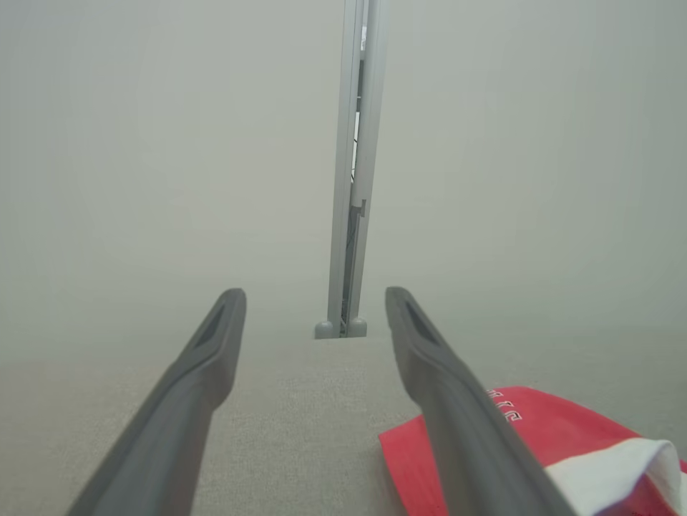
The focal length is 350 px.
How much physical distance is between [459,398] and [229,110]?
0.622 m

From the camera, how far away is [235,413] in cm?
31.2

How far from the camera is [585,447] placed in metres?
0.209

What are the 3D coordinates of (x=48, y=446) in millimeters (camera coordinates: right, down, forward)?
(-242, 155, 259)

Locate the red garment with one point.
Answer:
(537, 438)

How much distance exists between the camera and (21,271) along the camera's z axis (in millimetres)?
592

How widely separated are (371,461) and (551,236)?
69.0cm

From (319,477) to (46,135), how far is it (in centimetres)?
65.2

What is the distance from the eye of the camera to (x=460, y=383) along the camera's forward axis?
0.237 ft

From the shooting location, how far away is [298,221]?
2.196 ft

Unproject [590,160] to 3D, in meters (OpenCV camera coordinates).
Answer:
(0.498, -0.195, 0.733)

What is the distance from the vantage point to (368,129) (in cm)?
65.1

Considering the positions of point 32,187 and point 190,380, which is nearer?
point 190,380

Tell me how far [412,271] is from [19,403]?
0.656m

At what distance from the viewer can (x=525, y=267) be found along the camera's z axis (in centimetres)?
79.3

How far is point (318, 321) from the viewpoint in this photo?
0.748 metres

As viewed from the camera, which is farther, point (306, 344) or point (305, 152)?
point (305, 152)

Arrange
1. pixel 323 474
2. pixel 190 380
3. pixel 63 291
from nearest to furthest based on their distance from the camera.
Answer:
pixel 190 380
pixel 323 474
pixel 63 291
